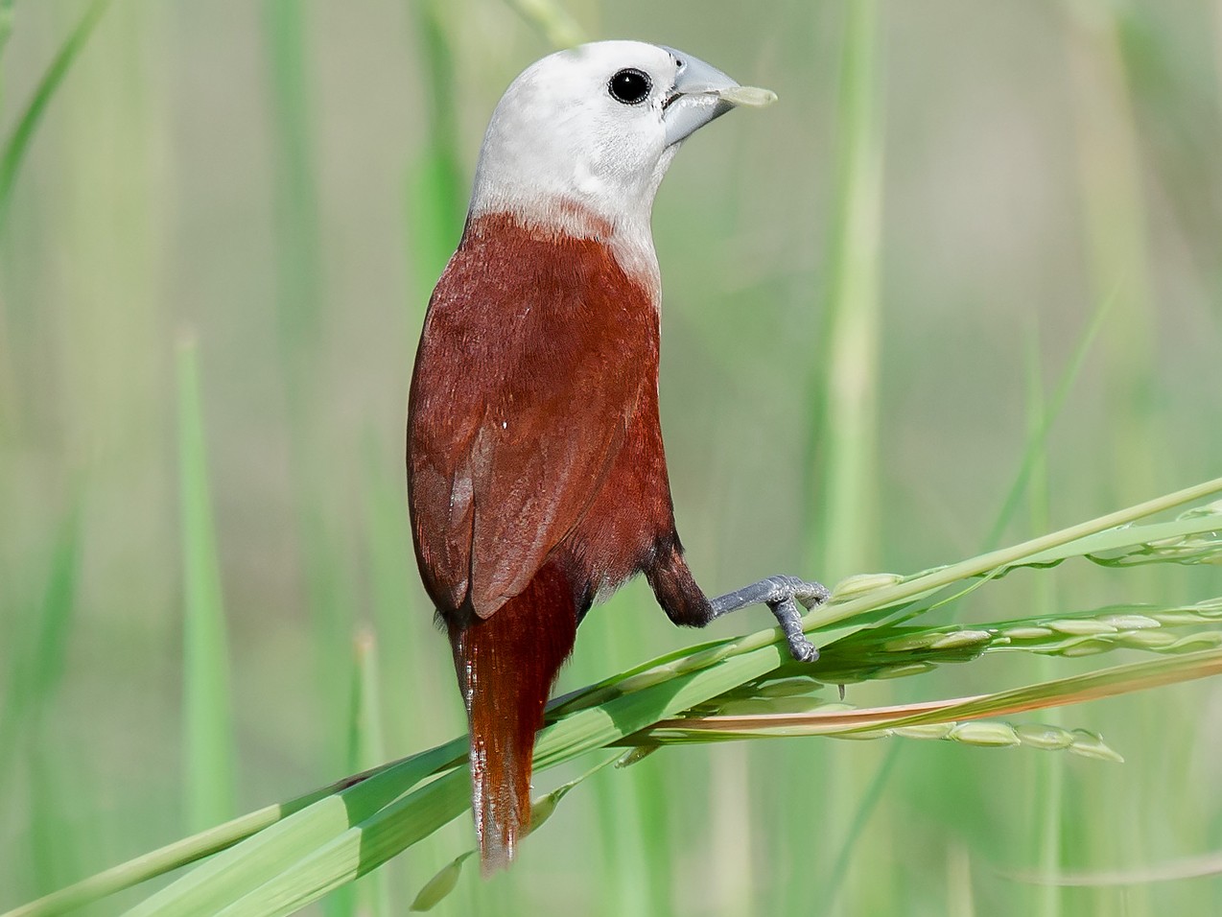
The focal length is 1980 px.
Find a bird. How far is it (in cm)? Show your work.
Pixel: (558, 401)
Edge pixels: (504, 866), (596, 47)
Size in pixels = sqrt((596 - 504)^2 + (866 - 47)^2) = 824 px
True size: about 10.2 cm
Depth = focal length * true size / size in pixels = 1980 * 10.2 / 824 = 24.5 cm
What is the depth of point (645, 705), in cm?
21.3
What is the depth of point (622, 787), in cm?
23.6
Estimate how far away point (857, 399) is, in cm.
24.6
